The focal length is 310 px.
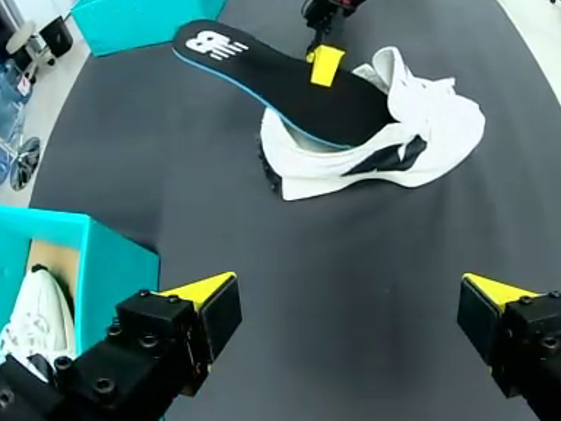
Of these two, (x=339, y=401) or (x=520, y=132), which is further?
(x=520, y=132)

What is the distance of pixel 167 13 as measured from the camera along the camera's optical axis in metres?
0.45

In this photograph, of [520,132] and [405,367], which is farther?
[520,132]

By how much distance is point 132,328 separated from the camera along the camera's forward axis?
7.2cm

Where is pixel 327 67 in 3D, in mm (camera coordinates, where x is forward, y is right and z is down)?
(283, 44, -142)

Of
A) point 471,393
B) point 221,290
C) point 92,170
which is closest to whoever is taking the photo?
point 221,290

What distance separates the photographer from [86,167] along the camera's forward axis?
17.17 inches

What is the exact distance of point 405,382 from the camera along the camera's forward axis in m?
0.28

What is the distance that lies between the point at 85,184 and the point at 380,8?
0.63 m

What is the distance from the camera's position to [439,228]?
33.5 centimetres

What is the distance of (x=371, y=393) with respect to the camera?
0.28 m

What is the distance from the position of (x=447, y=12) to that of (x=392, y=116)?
40.3 cm

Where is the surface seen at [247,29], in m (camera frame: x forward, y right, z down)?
(0.498, -0.076, -0.324)

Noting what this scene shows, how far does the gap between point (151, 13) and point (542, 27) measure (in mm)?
2631

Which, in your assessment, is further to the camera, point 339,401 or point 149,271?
point 149,271

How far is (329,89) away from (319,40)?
0.181 feet

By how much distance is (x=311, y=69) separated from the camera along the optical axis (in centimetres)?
29.1

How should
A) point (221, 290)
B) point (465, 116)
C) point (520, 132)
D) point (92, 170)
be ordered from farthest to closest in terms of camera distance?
point (92, 170) → point (520, 132) → point (465, 116) → point (221, 290)

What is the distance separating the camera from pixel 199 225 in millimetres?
377

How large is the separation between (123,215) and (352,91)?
342 millimetres

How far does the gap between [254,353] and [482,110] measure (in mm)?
464

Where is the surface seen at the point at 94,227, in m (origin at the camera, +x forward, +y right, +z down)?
(0.247, -0.173, 0.022)

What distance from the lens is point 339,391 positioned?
29.2 centimetres
